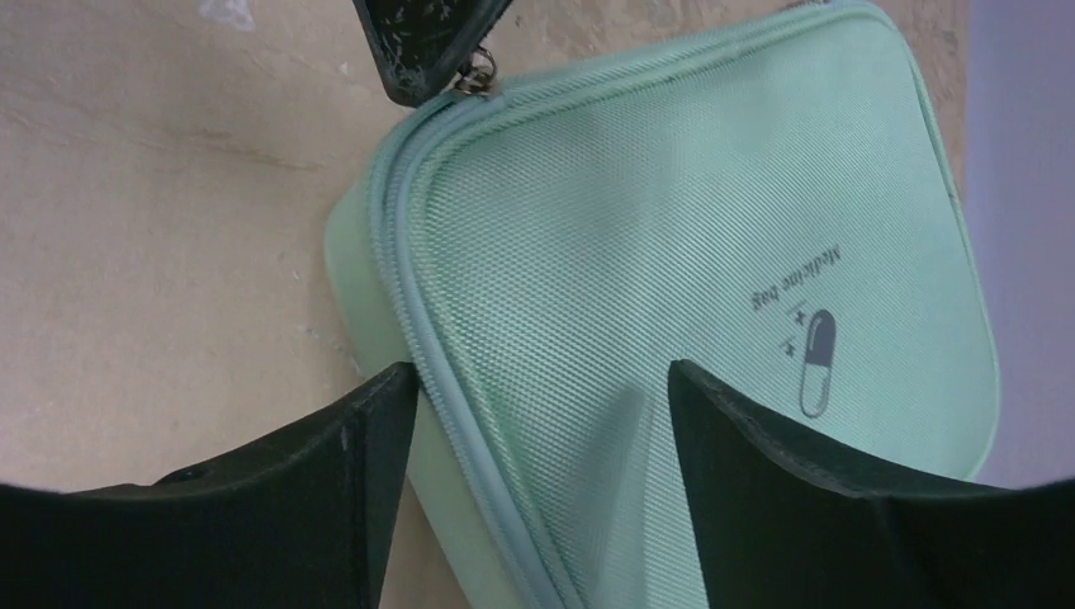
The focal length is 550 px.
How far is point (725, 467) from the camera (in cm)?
9.9
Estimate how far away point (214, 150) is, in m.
0.19
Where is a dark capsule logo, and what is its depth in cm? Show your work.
Location: (819, 349)
Edge pixels: (811, 417), (824, 310)
Apparent span = √((824 − 811)² + (417 − 310)²) = 108 px
Real span ≈ 4.0 cm
Distance = focal length × real span ÷ apparent span = 550 × 4.0 ÷ 108 = 20.4 cm
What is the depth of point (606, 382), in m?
0.16
